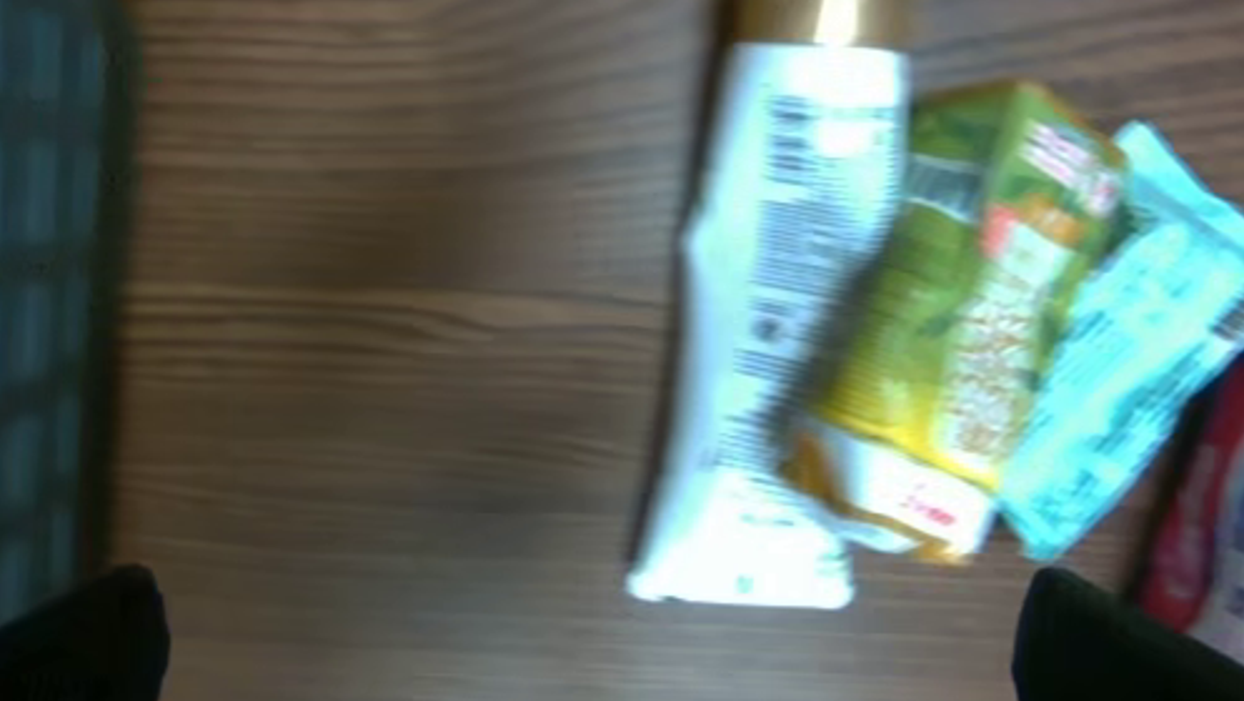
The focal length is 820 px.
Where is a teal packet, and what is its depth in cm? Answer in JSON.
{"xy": [1192, 296], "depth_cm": 24.4}
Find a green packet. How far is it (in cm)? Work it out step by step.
Position in the image: (909, 426)
Endpoints: (874, 547), (1043, 89)
Size in the image = √((1043 − 874)² + (547 − 89)²) = 488 px
Real size ≈ 13.2 cm
Distance from the camera = focal length × real size ÷ size in the image = 820 × 13.2 ÷ 488 = 22.2 cm
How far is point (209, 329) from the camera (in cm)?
28.5
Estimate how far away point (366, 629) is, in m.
0.302
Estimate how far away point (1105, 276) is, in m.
0.246
